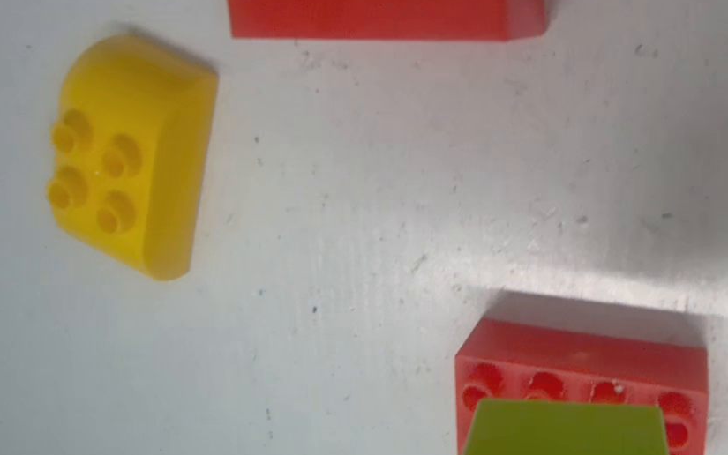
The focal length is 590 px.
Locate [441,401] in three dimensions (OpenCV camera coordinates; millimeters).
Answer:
(25, 48, 181)

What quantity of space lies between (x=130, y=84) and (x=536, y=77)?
107 millimetres

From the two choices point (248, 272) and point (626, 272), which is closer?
point (626, 272)

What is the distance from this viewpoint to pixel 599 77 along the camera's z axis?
0.13 metres

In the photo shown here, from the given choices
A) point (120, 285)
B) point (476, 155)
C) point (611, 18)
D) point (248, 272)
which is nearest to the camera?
point (611, 18)

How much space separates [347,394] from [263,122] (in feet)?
0.27

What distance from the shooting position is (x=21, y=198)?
0.757 ft

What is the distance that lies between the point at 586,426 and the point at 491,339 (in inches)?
2.39

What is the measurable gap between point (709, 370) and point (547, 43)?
8.4cm

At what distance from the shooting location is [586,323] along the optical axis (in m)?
0.15

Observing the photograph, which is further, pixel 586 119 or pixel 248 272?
pixel 248 272

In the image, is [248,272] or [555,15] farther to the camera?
[248,272]

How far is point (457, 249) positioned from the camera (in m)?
0.16

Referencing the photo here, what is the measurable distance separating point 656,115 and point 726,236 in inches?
1.29

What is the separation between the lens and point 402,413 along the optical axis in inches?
7.43

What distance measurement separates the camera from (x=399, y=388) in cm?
18.6

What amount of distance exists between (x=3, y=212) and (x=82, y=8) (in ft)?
0.25

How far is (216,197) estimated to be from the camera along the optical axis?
0.637 feet

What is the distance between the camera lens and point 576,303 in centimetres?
15.1

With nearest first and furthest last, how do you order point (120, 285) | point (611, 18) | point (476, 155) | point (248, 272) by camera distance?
point (611, 18)
point (476, 155)
point (248, 272)
point (120, 285)

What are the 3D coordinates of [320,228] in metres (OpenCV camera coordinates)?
(-0.010, 0.000, 0.181)

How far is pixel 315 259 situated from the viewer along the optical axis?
185mm

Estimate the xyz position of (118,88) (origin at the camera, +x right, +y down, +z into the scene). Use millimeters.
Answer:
(-61, -35, 175)
